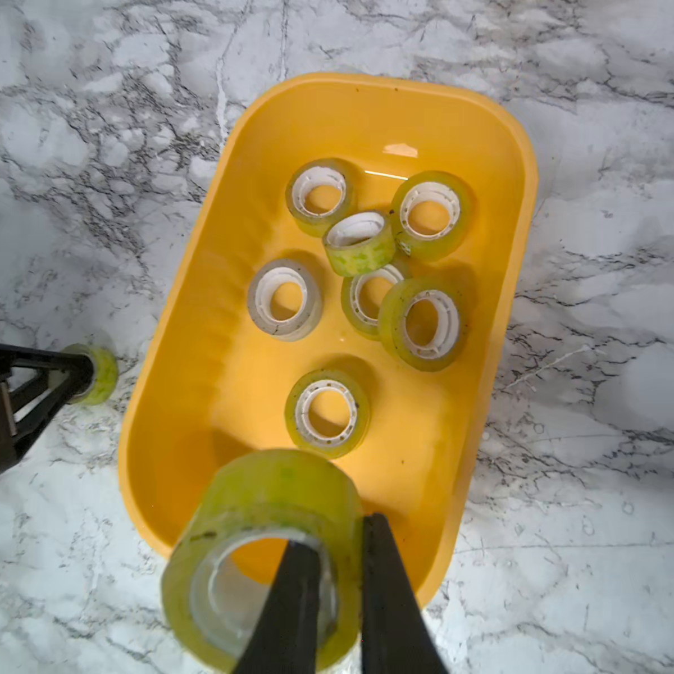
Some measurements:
Range to the yellow box?
a: 24.7 centimetres
b: 12.4 centimetres
a
More than 3 centimetres wide: is that true of the yellowish-green roll seen at column 432, row 186?
a: No
b: Yes
b
From this vantage point, how far off is the yellowish-green roll seen at column 432, row 186?
a: 33.0 centimetres
b: 23.2 centimetres
b
how far apart the yellowish-green roll seen at column 432, row 186 and the yellow box seen at column 218, row 377
a: 17.6 centimetres
b: 35.1 centimetres
a
